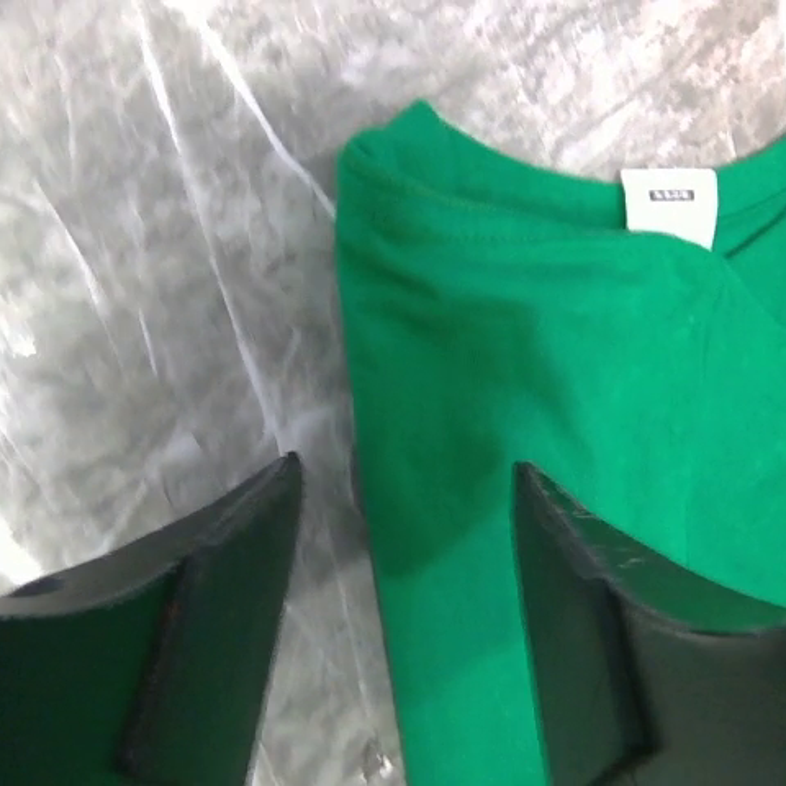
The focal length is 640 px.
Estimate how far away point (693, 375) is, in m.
0.199
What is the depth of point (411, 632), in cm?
17.0
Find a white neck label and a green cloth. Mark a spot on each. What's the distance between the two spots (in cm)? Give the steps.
White neck label: pixel (673, 203), depth ≈ 18.4 cm
Green cloth: pixel (721, 397), depth ≈ 20.9 cm
Gap in the image plane ≈ 6.1 cm
Depth gap = 20.9 - 18.4 = 2.5 cm
Total distance = sqrt(gap in the image plane^2 + depth gap^2) = sqrt(6.1^2 + 2.5^2) = 6.6 cm
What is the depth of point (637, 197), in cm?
18.2
